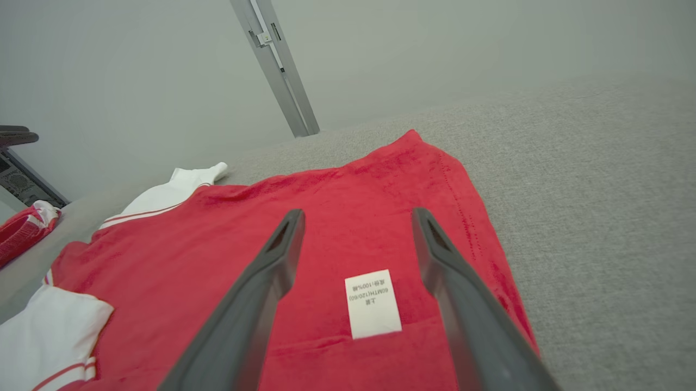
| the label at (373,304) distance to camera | 14.8 centimetres. |
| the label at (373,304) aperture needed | 2.7 centimetres. |
